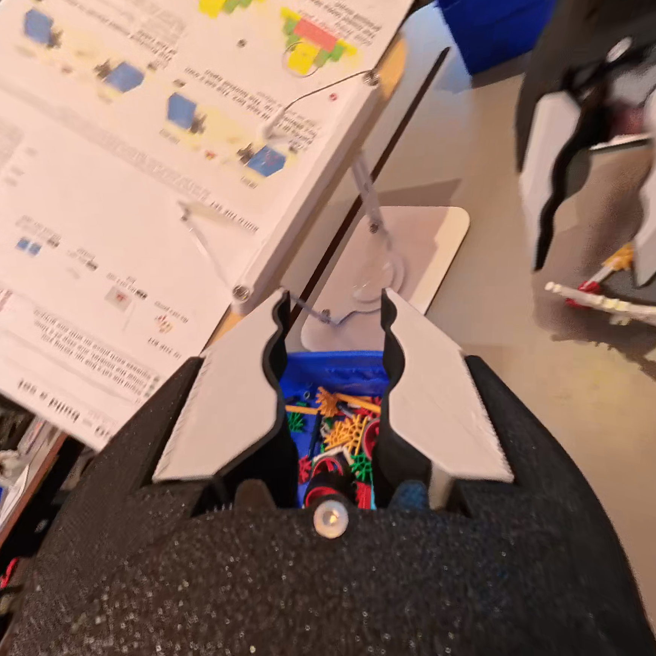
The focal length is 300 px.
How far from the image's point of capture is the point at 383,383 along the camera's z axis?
26.8cm

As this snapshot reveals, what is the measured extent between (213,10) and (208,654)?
0.37 m

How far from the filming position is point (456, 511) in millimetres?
61

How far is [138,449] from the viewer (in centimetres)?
6.8

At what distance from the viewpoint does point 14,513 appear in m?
1.41

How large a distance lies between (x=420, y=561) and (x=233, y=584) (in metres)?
0.03

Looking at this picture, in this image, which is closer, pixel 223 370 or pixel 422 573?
pixel 422 573

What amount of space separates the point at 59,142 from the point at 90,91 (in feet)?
0.16

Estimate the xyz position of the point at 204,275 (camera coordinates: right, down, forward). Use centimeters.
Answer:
(-9.7, -4.2, 24.2)

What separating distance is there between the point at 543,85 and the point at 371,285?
0.767 feet

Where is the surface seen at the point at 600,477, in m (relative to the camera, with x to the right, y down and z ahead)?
(0.179, 0.098, 0.195)

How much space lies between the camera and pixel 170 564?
4.7 centimetres

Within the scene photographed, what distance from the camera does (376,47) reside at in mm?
245

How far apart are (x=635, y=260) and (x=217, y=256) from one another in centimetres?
26.8

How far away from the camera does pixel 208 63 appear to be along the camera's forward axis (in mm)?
247

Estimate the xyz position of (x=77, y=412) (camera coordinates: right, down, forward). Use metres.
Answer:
(-0.191, 0.064, 0.240)

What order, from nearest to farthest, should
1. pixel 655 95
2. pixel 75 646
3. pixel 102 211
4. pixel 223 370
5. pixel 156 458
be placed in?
pixel 75 646
pixel 156 458
pixel 223 370
pixel 655 95
pixel 102 211

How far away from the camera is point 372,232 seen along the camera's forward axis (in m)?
0.39

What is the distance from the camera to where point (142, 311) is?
0.24 meters

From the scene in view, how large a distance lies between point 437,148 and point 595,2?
28.3cm

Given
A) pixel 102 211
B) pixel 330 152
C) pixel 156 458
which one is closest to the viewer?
pixel 156 458

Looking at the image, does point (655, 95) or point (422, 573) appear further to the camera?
point (655, 95)

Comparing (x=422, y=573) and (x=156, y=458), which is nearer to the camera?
(x=422, y=573)
